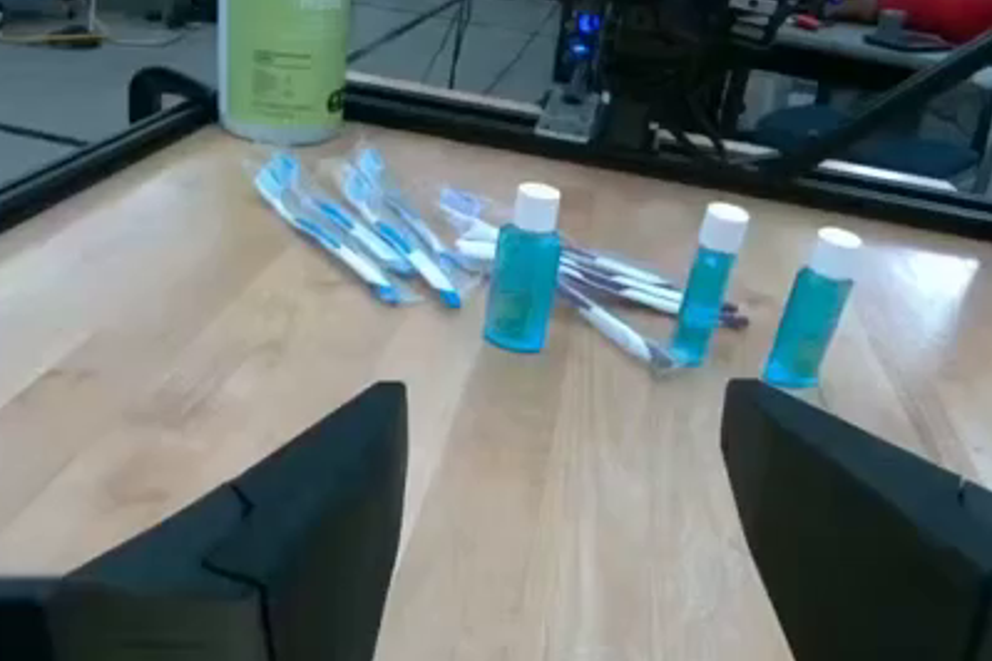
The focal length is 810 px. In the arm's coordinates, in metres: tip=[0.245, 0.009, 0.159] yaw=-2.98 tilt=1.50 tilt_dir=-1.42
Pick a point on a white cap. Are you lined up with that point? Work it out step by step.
White cap: pixel (724, 219)
Spot straight below the gripper: below the picture
Error right in the picture ≈ 0.123 m
Error up in the picture ≈ 0.293 m
Picture right, in the arm's axes = (cos(yaw), sin(yaw)) = (cos(-2.98), sin(-2.98)) = (-0.987, -0.161)
Picture up, in the arm's axes = (-sin(yaw), cos(yaw)) = (0.161, -0.987)
Move = error right * picture right + error up * picture up = 0.123 * (-0.987, -0.161) + 0.293 * (0.161, -0.987) = (-0.074, -0.309) m
New position = tip + move = (0.245, 0.009) + (-0.074, -0.309) = (0.171, -0.300) m
Distance to move = sqrt((-0.074)^2 + (-0.309)^2) = 0.318 m
Lined up (within 0.02 m)? 0.318 >= 0.02, so no
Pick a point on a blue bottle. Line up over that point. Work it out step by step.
Blue bottle: pixel (824, 284)
Spot straight below the gripper: below the picture
Error right in the picture ≈ 0.176 m
Error up in the picture ≈ 0.276 m
Picture right, in the arm's axes = (cos(yaw), sin(yaw)) = (cos(-2.98), sin(-2.98)) = (-0.987, -0.161)
Picture up, in the arm's axes = (-sin(yaw), cos(yaw)) = (0.161, -0.987)
Move = error right * picture right + error up * picture up = 0.176 * (-0.987, -0.161) + 0.276 * (0.161, -0.987) = (-0.129, -0.301) m
New position = tip + move = (0.245, 0.009) + (-0.129, -0.301) = (0.116, -0.292) m
Distance to move = sqrt((-0.129)^2 + (-0.301)^2) = 0.327 m
Already lined up (within 0.02 m)? 0.327 >= 0.02, so no
